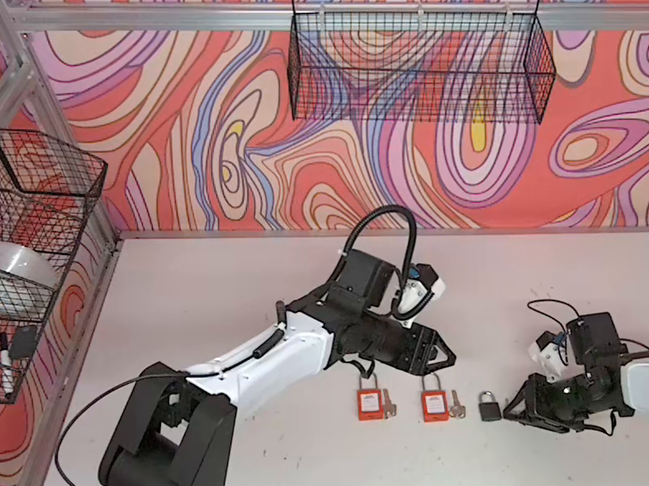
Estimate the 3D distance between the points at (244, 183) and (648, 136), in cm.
77.4
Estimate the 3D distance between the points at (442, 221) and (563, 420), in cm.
53.3
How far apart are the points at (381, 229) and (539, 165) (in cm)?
34.2
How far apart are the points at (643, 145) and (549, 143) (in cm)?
18.0
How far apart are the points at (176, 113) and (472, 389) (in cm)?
70.5
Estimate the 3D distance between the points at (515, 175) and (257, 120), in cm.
50.7
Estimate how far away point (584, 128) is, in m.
1.113
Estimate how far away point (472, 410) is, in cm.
97.8
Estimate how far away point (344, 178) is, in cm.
118.9
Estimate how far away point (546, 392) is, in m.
0.881
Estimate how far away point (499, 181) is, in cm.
120.0
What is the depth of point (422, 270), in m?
0.837
